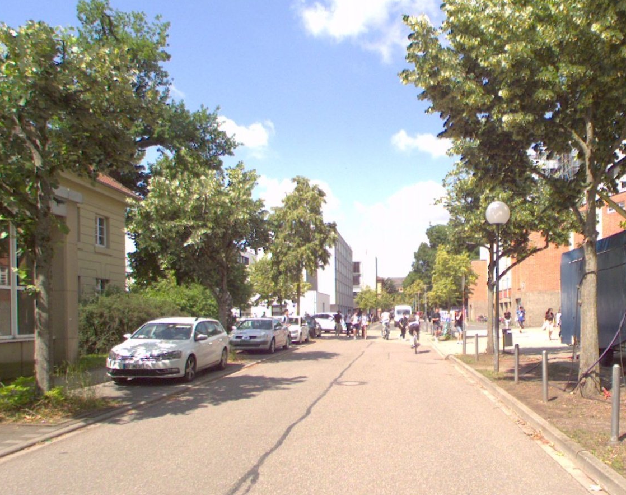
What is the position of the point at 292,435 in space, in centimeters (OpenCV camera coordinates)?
(-25, 236, 682)

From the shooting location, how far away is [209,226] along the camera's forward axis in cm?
1692

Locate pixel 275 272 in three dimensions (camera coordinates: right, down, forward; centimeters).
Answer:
(-195, 151, 3192)

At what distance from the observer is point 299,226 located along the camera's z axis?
32.1 metres

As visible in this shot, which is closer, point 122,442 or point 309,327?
point 122,442

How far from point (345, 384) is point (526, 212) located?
25.4ft

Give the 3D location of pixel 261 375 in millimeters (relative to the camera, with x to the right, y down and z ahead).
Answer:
(-1279, 3309, 14219)

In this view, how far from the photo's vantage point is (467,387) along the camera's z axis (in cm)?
1072

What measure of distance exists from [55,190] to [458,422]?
7.25 meters

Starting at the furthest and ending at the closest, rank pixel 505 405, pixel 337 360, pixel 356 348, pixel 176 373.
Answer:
pixel 356 348
pixel 337 360
pixel 176 373
pixel 505 405

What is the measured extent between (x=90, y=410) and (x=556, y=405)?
7.37 meters

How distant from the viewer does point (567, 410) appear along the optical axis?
702 centimetres

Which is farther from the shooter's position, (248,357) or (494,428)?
(248,357)

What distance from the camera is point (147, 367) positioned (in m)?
12.0

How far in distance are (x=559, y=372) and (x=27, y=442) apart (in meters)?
10.2

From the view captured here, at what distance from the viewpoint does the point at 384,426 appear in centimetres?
717

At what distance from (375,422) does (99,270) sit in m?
24.0

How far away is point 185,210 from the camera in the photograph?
17.2 metres

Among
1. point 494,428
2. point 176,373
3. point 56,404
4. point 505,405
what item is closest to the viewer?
point 494,428

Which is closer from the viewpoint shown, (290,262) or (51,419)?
(51,419)

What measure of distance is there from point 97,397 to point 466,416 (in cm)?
624

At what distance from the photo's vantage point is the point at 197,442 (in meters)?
6.90

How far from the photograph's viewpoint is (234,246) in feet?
61.0
